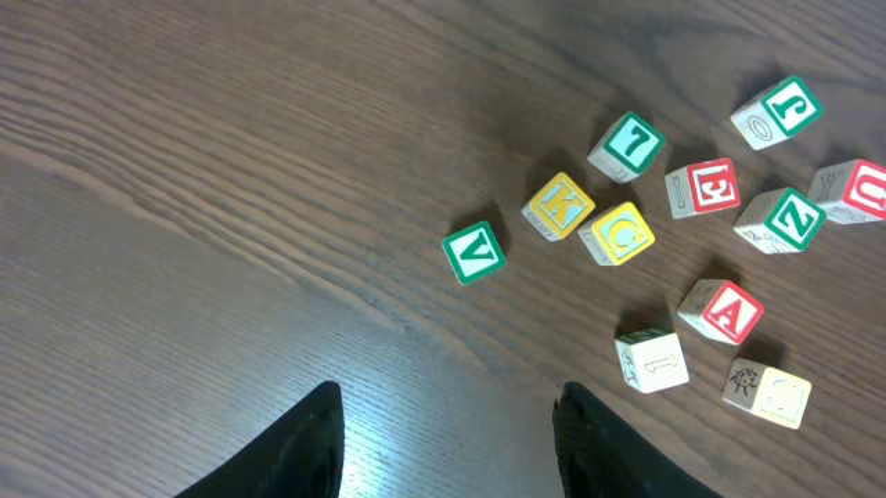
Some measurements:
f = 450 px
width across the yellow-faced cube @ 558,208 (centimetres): 3.4
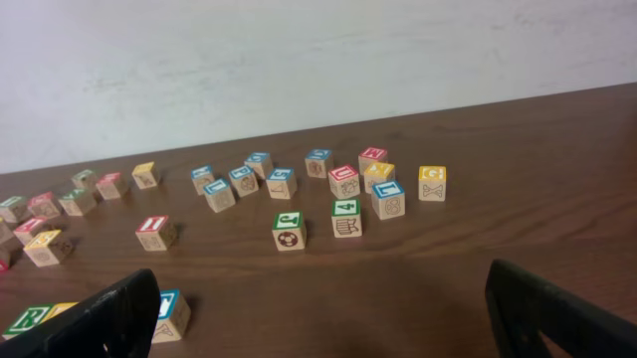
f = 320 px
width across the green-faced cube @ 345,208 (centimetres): 3.0
